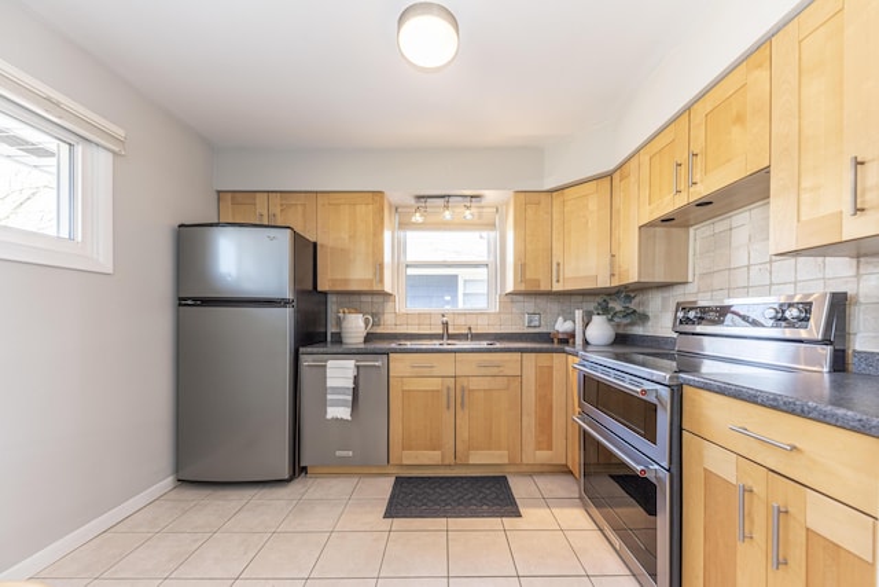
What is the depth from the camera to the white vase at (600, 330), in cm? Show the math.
Opposite edges: (600, 314), (600, 346)
Physical size across the view: about 22.8 cm
Size in pixels = 346 - 314 = 32 px
Focal length: about 410 px
Depth = focal length * physical size / size in pixels = 410 * 22.8 / 32 = 292.1 cm
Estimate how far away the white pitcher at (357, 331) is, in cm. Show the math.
Opposite edges: (339, 324), (372, 324)
Physical size across the view: about 25.5 cm
Size in pixels = 372 - 339 = 33 px
Depth = focal length * physical size / size in pixels = 410 * 25.5 / 33 = 316.8 cm
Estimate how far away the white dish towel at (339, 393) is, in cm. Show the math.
Opposite edges: (341, 359), (341, 419)
Physical size across the view: about 39.8 cm
Size in pixels = 419 - 359 = 60 px
Depth = focal length * physical size / size in pixels = 410 * 39.8 / 60 = 272.0 cm
